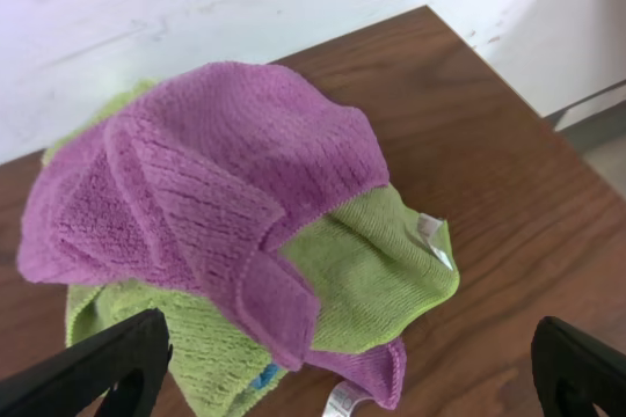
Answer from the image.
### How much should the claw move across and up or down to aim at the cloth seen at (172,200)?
Left by 6.9cm, up by 1.2cm.

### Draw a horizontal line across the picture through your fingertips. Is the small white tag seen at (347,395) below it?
Yes.

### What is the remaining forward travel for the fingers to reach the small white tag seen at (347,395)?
7.6cm.

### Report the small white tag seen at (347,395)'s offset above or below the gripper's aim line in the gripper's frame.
Down by 11.3cm.

